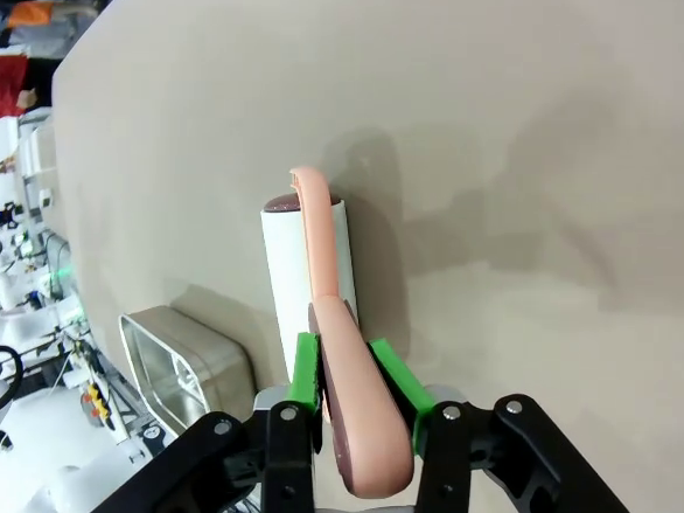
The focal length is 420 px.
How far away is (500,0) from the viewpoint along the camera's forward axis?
0.471 ft

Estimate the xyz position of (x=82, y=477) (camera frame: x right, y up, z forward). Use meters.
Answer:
(-0.512, -0.430, 0.636)

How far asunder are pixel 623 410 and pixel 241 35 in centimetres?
31.0

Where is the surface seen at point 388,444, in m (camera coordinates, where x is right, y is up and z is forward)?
(0.011, -0.048, 0.100)

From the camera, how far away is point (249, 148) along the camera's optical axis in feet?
0.90

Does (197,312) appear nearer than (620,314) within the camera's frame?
No

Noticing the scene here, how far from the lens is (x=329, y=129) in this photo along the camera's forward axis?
0.735 feet

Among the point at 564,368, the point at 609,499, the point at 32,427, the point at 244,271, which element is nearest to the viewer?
the point at 609,499

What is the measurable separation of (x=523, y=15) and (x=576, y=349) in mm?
144

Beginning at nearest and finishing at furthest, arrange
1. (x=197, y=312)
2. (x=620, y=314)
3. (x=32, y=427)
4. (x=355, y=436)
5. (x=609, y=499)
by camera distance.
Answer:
1. (x=609, y=499)
2. (x=355, y=436)
3. (x=620, y=314)
4. (x=197, y=312)
5. (x=32, y=427)

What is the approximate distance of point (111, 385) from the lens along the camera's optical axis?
169.9cm

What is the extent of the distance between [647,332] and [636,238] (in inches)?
1.57

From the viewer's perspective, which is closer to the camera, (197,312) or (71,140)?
(197,312)

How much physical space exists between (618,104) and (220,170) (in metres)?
0.26

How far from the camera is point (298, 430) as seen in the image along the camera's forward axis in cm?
9.9

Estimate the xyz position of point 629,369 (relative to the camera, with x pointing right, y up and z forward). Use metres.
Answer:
(0.123, -0.049, 0.147)

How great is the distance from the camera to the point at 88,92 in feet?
1.61

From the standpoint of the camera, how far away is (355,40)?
0.20 metres

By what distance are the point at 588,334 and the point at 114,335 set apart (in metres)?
0.72

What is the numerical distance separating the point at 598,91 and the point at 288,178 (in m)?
0.18

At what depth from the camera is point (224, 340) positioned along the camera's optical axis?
0.35 meters

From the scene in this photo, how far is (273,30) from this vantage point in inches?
9.12

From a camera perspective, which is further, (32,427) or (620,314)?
(32,427)
